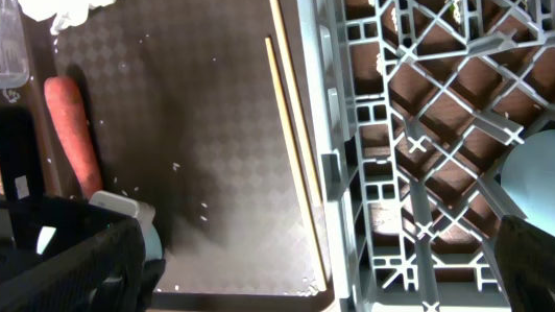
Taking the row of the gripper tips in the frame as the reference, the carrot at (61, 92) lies above it.
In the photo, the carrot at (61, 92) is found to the left of the gripper.
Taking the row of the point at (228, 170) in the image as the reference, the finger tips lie below it.
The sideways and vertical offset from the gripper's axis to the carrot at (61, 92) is 258 mm to the left and 38 mm down.
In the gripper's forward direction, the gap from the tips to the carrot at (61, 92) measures 236 mm.
